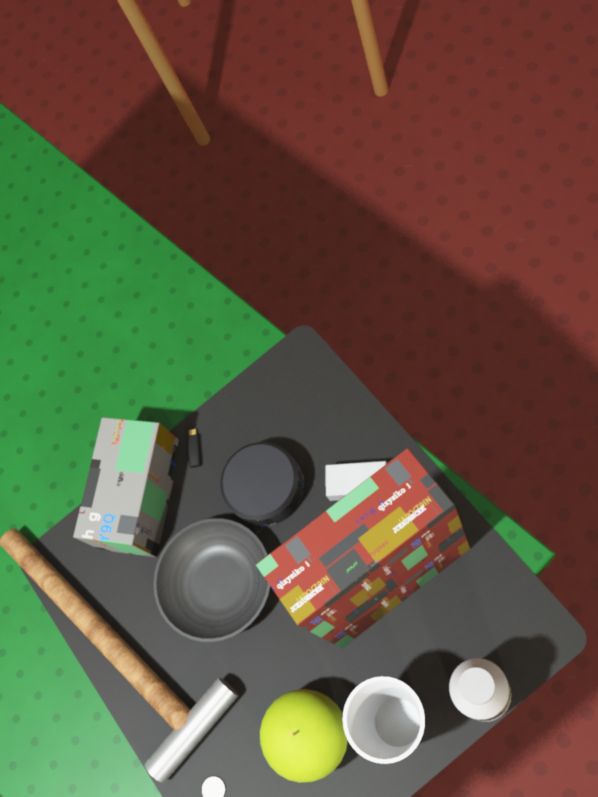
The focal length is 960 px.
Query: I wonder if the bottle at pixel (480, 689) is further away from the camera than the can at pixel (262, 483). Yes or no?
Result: no
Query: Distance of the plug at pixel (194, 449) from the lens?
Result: 106.8 cm
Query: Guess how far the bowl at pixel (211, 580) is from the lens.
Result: 101.7 cm
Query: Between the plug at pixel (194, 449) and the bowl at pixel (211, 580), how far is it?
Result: 14.7 cm
